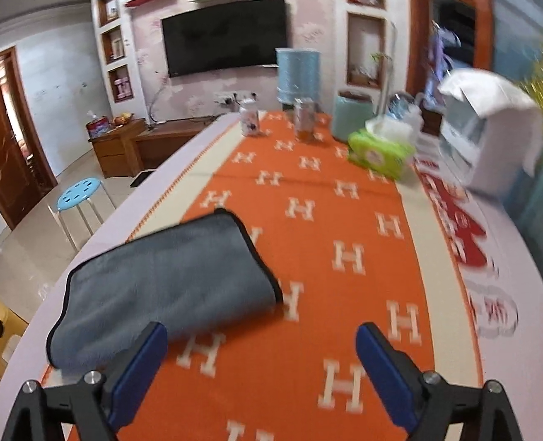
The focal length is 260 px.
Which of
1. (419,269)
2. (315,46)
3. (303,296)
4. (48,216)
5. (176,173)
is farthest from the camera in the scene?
(48,216)

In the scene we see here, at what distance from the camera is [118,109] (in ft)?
7.08

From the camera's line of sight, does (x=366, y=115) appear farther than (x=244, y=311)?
Yes

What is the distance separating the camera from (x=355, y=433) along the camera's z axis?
15.6 centimetres

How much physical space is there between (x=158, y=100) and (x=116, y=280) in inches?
96.35

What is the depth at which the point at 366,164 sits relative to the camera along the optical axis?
20.33 inches

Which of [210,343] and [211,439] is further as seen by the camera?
[210,343]

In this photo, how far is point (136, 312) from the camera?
244 millimetres

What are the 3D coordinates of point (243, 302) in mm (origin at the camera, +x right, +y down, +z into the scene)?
(-28, 84, 249)

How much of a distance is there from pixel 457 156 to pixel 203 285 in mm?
657

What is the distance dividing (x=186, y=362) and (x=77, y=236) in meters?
1.95

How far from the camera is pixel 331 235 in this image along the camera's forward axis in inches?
14.07

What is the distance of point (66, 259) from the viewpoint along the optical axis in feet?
4.47

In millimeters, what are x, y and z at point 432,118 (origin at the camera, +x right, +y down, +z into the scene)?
(1033, -693, 1305)

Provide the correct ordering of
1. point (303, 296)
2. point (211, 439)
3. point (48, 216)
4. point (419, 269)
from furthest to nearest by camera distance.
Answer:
point (48, 216), point (419, 269), point (303, 296), point (211, 439)

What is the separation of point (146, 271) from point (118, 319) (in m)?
0.08

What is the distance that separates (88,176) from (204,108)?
1.57 meters

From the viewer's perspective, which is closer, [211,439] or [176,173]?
[211,439]

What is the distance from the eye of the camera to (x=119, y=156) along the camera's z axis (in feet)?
6.75

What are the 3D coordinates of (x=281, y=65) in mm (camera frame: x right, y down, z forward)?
(34, -478, 673)

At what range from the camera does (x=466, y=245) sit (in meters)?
0.34

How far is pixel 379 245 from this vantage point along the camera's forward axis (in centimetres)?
34.0

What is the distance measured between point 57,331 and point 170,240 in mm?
206
